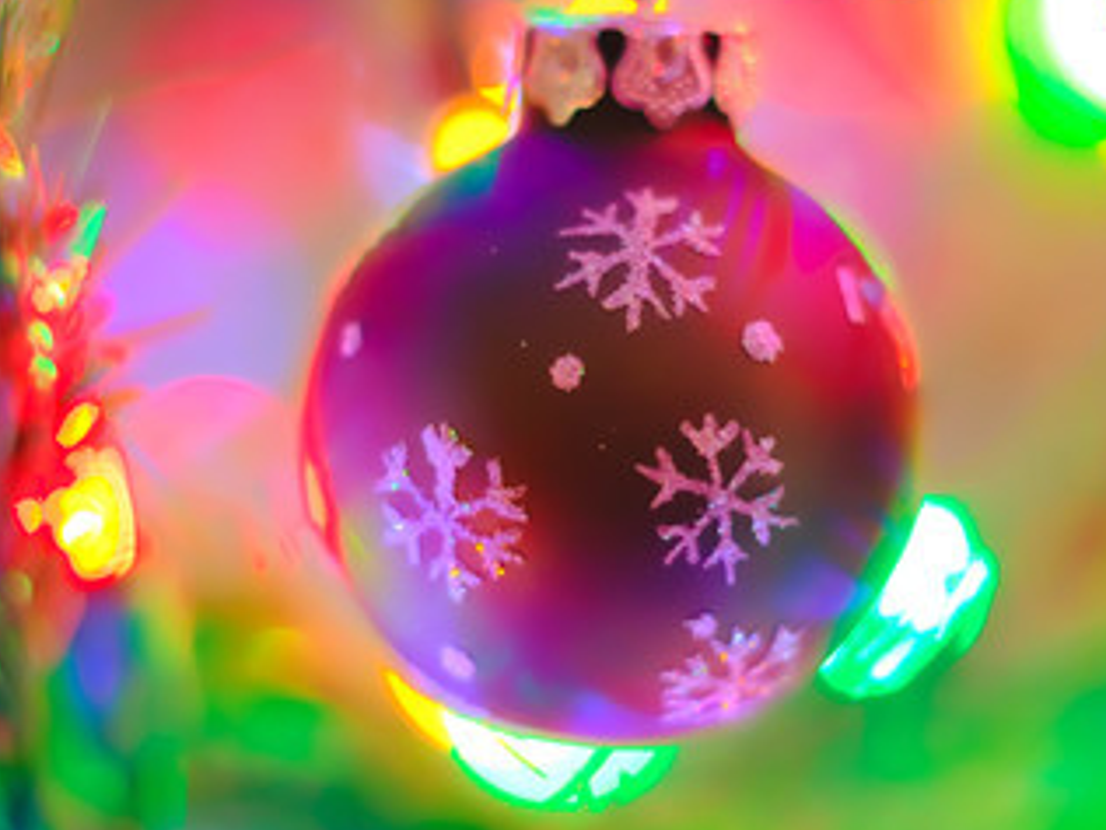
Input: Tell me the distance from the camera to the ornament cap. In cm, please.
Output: Estimated at 16.7 centimeters.
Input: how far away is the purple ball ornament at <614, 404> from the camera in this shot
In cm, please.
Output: 15.6 centimeters, roughly.
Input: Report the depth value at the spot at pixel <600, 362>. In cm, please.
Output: Its depth is about 15.6 centimeters.
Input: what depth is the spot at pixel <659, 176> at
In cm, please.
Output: The camera is 16.2 centimeters from the spot at pixel <659, 176>.
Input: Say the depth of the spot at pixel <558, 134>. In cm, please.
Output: 16.6 centimeters.
